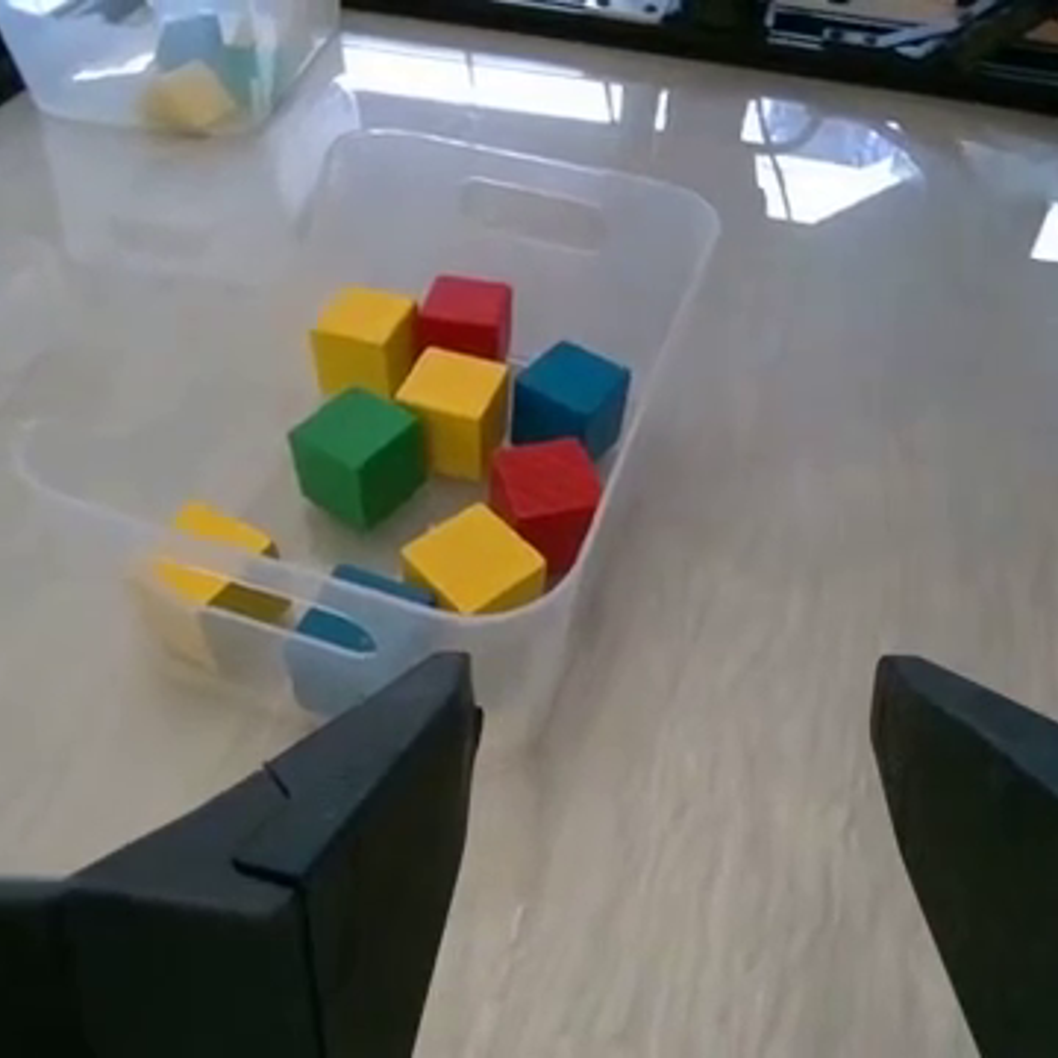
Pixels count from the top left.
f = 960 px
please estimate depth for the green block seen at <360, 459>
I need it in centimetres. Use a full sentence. The depth of the green block seen at <360, 459> is 28.6 cm.
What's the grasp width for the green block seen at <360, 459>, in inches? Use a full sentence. In reality, the green block seen at <360, 459> is 1.7 in wide.
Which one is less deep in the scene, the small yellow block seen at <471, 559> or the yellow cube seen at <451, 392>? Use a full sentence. Between the small yellow block seen at <471, 559> and the yellow cube seen at <451, 392>, the one closer to the camera is the small yellow block.
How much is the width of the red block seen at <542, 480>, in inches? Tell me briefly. The red block seen at <542, 480> is roughly 1.4 in across.
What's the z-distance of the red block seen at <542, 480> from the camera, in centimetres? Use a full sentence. Measured from the camera, the red block seen at <542, 480> is 28.4 cm away.
